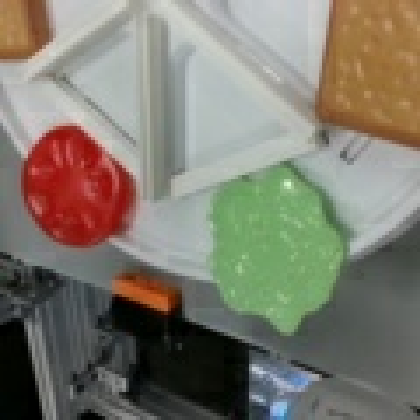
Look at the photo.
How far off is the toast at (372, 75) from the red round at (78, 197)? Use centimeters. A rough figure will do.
~17 cm
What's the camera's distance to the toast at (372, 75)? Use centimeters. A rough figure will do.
18 cm or so.
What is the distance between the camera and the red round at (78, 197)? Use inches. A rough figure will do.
I'd estimate 11 in.
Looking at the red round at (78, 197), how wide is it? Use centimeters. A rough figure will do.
6 cm
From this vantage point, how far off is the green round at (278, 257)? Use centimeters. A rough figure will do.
I'd say 23 cm.
